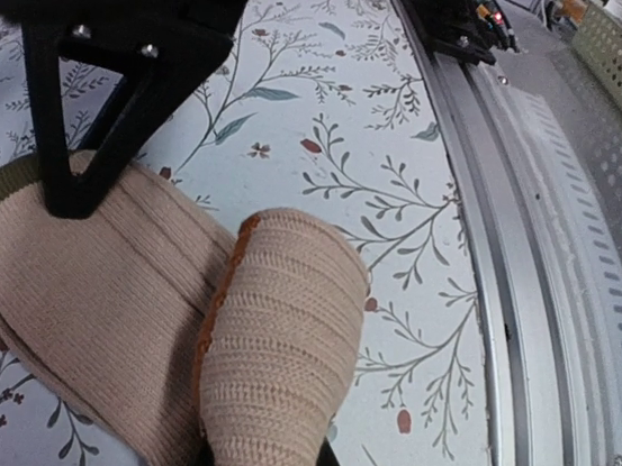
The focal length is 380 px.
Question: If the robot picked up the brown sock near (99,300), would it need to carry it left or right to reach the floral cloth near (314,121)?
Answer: right

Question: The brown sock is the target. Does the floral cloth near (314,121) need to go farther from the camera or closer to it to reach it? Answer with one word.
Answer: closer

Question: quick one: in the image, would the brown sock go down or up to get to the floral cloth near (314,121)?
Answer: up

